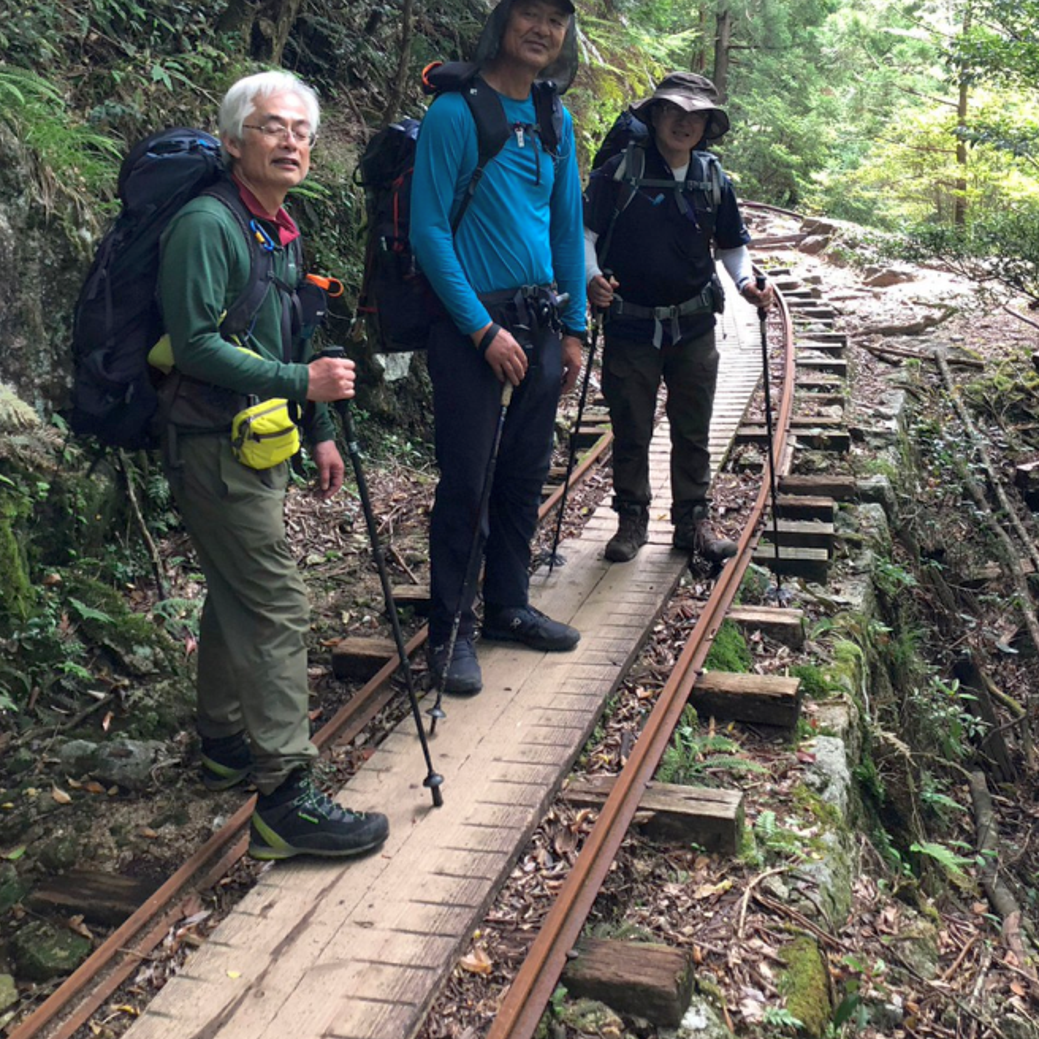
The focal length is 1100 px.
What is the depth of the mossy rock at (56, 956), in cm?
331.8
